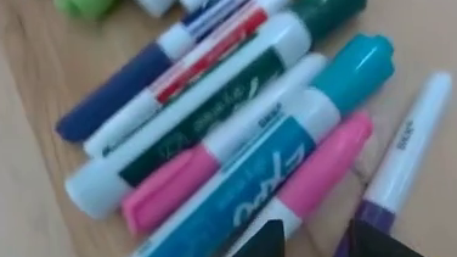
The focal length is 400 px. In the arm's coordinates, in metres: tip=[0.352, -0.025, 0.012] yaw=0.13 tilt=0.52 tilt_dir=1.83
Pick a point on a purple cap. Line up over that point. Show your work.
Purple cap: at (377, 214)
Where the gripper would land: (315, 231)
Gap right in the picture ≈ 0.019 m
Gap up in the picture ≈ 0.005 m
Picture right, in the arm's axes = (cos(yaw), sin(yaw)) = (cos(0.13), sin(0.13)) = (0.992, 0.130)
Picture up, in the arm's axes = (-sin(yaw), cos(yaw)) = (-0.130, 0.992)
Move = gap right · picture right + gap up · picture up = 0.019 · (0.992, 0.130) + 0.005 · (-0.130, 0.992) = (0.018, 0.007) m
Target = tip + move = (0.352, -0.025) + (0.018, 0.007) = (0.370, -0.018) m
Length of the move = √(0.018² + 0.007²) = 0.019 m
Lined up before moving (within 0.02 m)? 0.019 < 0.02, so yes
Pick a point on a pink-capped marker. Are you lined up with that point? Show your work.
Pink-capped marker: at (315, 182)
Where the gripper would land: (315, 231)
Gap right in the picture ≈ 0.000 m
Gap up in the picture ≈ 0.015 m
Picture right, in the arm's axes = (cos(yaw), sin(yaw)) = (cos(0.13), sin(0.13)) = (0.992, 0.130)
Picture up, in the arm's axes = (-sin(yaw), cos(yaw)) = (-0.130, 0.992)
Move = gap right · picture right + gap up · picture up = 0.000 · (0.992, 0.130) + 0.015 · (-0.130, 0.992) = (-0.002, 0.015) m
Target = tip + move = (0.352, -0.025) + (-0.002, 0.015) = (0.350, -0.010) m
Length of the move = √((-0.002)² + 0.015²) = 0.015 m
Lined up (within 0.02 m)? 0.015 < 0.02, so yes
